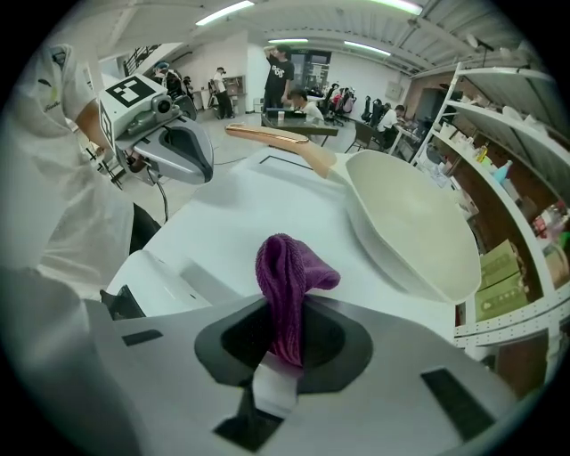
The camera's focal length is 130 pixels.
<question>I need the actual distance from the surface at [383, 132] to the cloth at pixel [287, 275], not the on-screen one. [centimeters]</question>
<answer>364 centimetres.</answer>
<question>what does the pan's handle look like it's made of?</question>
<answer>it looks like wood, maybe with a shiny coppery strip on it.</answer>
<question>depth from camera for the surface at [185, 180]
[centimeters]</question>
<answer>13 centimetres.</answer>
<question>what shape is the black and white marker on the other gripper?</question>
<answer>square</answer>
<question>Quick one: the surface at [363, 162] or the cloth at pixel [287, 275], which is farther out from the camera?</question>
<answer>The surface at [363, 162].</answer>
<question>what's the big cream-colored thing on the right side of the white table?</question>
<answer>it's a deep frying pan.</answer>
